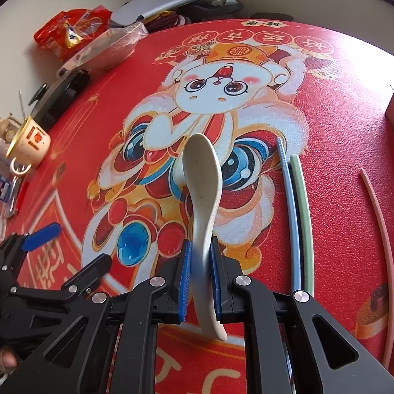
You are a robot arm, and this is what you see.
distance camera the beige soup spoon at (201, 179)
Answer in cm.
13.1 centimetres

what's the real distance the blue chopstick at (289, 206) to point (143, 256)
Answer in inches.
4.6 inches

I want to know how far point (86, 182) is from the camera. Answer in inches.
7.9 inches

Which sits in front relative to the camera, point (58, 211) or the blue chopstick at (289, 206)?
the blue chopstick at (289, 206)

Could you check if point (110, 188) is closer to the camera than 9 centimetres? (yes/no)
no

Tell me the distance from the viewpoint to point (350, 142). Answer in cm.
11.8 centimetres

